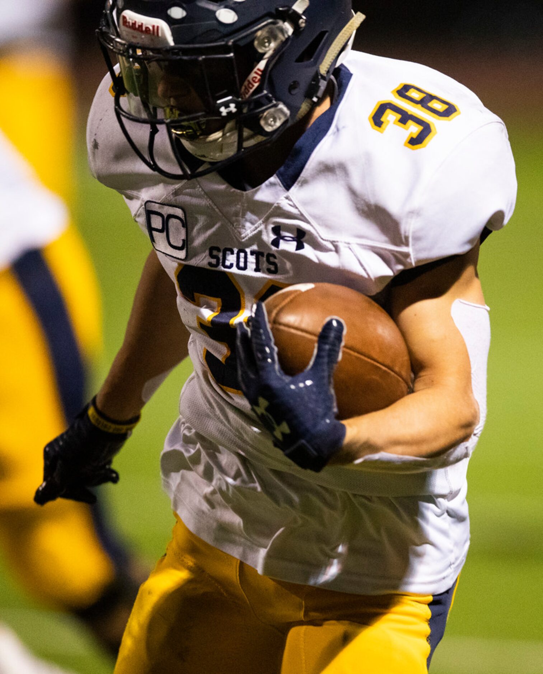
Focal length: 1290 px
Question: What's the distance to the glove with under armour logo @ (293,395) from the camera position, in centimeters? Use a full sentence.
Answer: Along the camera's viewing axis, the glove with under armour logo @ (293,395) is 137.3 cm out.

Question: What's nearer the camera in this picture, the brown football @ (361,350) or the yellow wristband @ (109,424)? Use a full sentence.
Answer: Between the brown football @ (361,350) and the yellow wristband @ (109,424), the lens is nearest to the brown football.

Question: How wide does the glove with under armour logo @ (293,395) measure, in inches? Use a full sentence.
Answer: The span of the glove with under armour logo @ (293,395) from edge to edge is 3.7 in.

